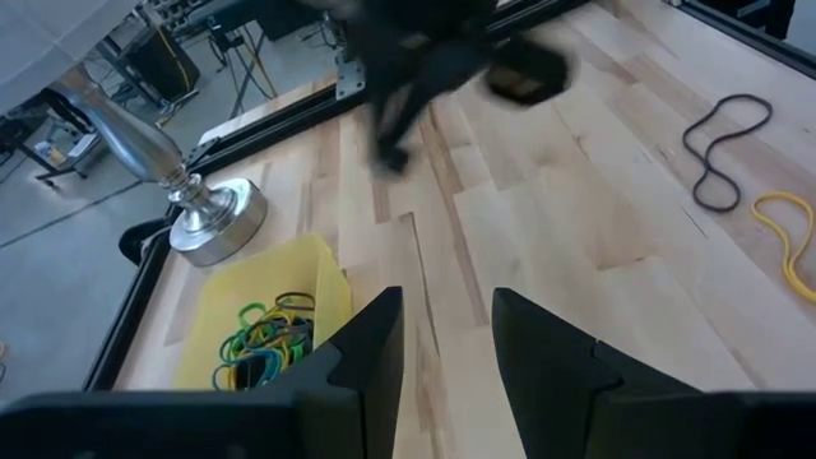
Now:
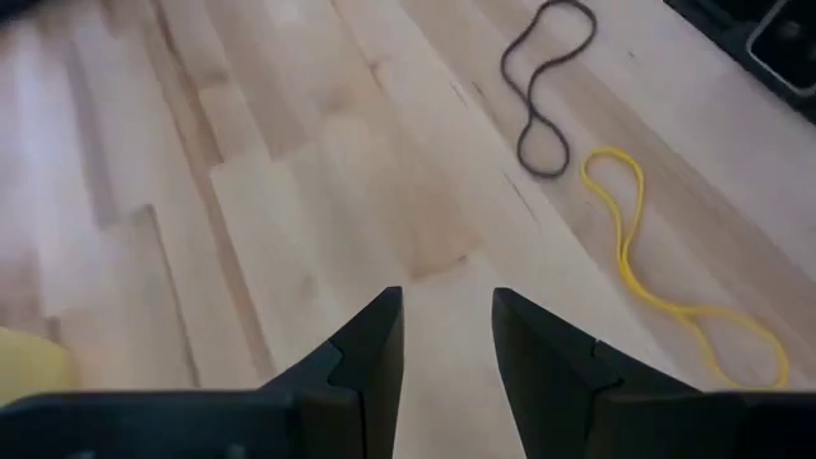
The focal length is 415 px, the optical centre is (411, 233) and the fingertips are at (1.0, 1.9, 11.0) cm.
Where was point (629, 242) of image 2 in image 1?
[796, 257]
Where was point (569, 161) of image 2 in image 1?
[740, 200]
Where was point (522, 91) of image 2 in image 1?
[700, 154]
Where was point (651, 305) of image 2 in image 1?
[813, 301]
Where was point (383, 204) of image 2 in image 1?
[578, 221]
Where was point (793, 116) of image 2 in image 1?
out of view
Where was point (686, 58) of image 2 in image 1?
out of view
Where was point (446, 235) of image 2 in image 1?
[628, 243]
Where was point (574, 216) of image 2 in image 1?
[743, 237]
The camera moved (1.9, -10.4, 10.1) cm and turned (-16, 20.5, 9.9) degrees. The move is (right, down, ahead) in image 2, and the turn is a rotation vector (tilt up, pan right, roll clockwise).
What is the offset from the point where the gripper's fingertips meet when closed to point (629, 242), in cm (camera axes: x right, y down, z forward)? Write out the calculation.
Match in image 1: (796, 257)
Lens distortion: small
Without the rotation = (796, 257) rotated by (16, -20.5, -9.9) degrees = (580, 102)
Parallax in y = 102 - 242 = -140 px
Pixels from centre = 102 - 233 = -131 px
Depth = (focal length · move down - pixels from centre · move ahead) / parallax = (415 · (-10.4) - (-131) · 10.1) / (-140) = (-4316 - (-1323.1)) / (-140) = -2992.9 / (-140) = 21.4 cm
Right of the camera = (x - centre x) · depth / focal length = (629 - 411) · 21.4 / 415 = 11.2 cm
Down from the camera = (y - centre y) · depth / focal length = (242 - 233) · 21.4 / 415 = 0.5 cm
From the fingertips = (right, down, depth) - fingertips = (11.2, 0.5, 21.4) - (1.0, 1.9, 11.0) = (10.2, -1.4, 10.4) cm
Between the fingers? no
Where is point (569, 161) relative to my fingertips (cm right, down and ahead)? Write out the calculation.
Match in image 1: (740, 200)
Lens distortion: small
Without the rotation = (740, 200) rotated by (16, -20.5, -9.9) degrees = (541, 55)
Parallax in y = 55 - 161 = -106 px
Pixels from centre = 55 - 233 = -178 px
Depth = (focal length · move down - pixels from centre · move ahead) / parallax = (415 · (-10.4) - (-178) · 10.1) / (-106) = (-4316 - (-1797.8)) / (-106) = -2518.2 / (-106) = 23.8 cm
Right of the camera = (x - centre x) · depth / focal length = (569 - 411) · 23.8 / 415 = 9.1 cm
Down from the camera = (y - centre y) · depth / focal length = (161 - 233) · 23.8 / 415 = -4.1 cm
From the fingertips = (right, down, depth) - fingertips = (9.1, -4.1, 23.8) - (1.0, 1.9, 11.0) = (8.1, -6.0, 12.8) cm
Between the fingers? no
